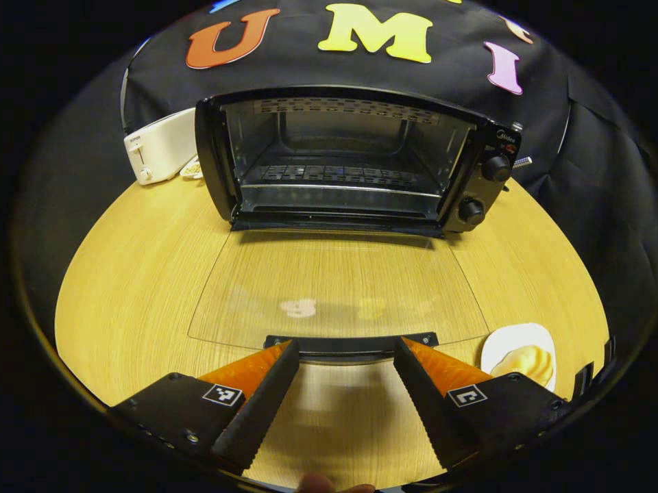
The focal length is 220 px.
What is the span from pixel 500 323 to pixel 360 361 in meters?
0.17

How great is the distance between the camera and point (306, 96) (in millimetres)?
141

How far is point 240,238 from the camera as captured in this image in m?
0.26

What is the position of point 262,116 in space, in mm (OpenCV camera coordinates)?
(-97, -203, 244)

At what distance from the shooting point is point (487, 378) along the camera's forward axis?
2.67 inches

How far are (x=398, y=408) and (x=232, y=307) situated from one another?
0.604ft

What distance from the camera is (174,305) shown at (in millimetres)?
188

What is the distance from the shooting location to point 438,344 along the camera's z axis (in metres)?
0.15

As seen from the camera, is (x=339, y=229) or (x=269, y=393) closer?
(x=269, y=393)

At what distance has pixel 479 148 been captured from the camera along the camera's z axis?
0.16 m

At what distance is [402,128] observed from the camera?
1.101ft

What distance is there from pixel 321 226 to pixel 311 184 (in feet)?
0.17

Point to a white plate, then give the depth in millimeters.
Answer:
(506,339), 150 millimeters

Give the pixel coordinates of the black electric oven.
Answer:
[354, 161]

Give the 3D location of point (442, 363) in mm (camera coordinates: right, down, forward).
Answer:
(63, 76, 95)

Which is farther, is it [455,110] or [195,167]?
[195,167]

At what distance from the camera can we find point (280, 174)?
0.845 feet

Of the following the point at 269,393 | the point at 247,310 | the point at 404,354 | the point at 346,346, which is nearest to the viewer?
the point at 269,393

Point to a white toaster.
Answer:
(158, 144)

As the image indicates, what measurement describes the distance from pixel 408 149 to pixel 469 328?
33.4 cm
